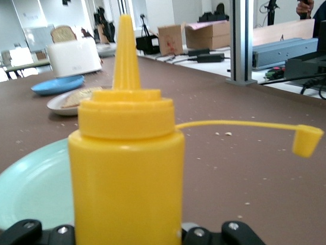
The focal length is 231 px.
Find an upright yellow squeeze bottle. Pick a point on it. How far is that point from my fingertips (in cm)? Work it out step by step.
Where the fingertips would meet: pixel (136, 211), depth ≈ 16.4 cm
Upright yellow squeeze bottle: pixel (125, 179), depth ≈ 7.8 cm
Ahead = object depth − fingertip depth = 7.8 − 16.4 = -8.6 cm
Right of the fingertips ≈ 0.2 cm
Down from the fingertips ≈ -4.2 cm
Distance = √(ahead² + right² + down²) = √((-8.6)² + 0.2² + (-4.2)²) = 9.6 cm
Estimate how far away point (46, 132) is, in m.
0.49
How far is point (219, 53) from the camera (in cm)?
94.9
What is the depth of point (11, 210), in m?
0.26
